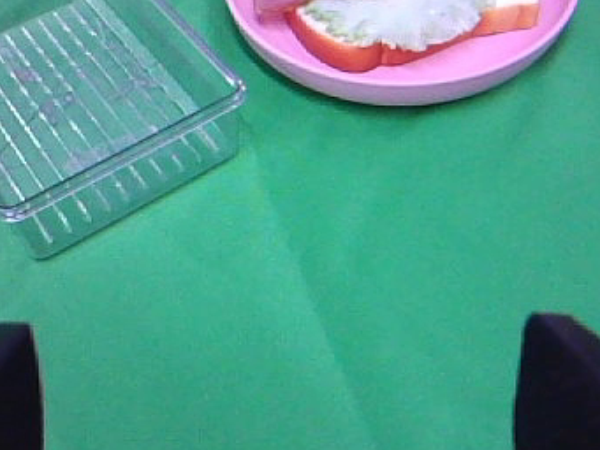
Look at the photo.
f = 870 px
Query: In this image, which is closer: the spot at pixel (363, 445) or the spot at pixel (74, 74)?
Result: spot at pixel (363, 445)
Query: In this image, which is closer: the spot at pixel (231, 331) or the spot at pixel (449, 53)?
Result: spot at pixel (231, 331)
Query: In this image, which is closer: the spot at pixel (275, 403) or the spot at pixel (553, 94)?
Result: spot at pixel (275, 403)
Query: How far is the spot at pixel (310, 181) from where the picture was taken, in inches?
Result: 18
